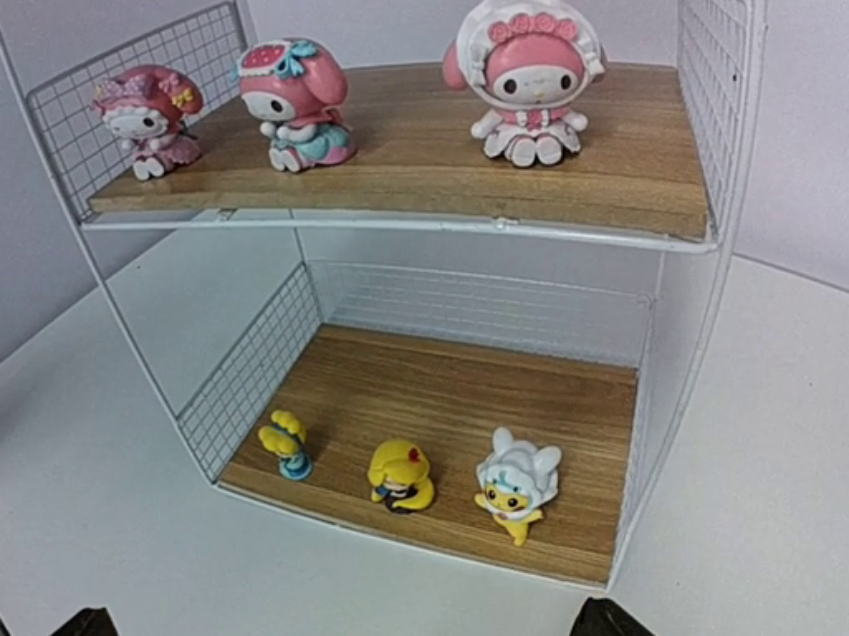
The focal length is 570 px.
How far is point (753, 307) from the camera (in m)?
0.452
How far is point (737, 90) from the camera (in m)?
0.124
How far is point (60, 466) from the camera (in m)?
0.485
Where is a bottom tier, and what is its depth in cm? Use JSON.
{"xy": [364, 388], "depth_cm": 46.6}
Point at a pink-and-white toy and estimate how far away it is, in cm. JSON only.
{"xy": [527, 52], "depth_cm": 16.1}
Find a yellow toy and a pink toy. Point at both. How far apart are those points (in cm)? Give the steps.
Yellow toy: pixel (398, 474), depth ≈ 33.7 cm
Pink toy: pixel (144, 105), depth ≈ 23.9 cm
Offset across the image ≈ 22.7 cm
Depth offset = 33.7 - 23.9 = 9.8 cm
Distance = √(offset across the image² + depth offset²) = √(22.7² + 9.8²) = 24.7 cm
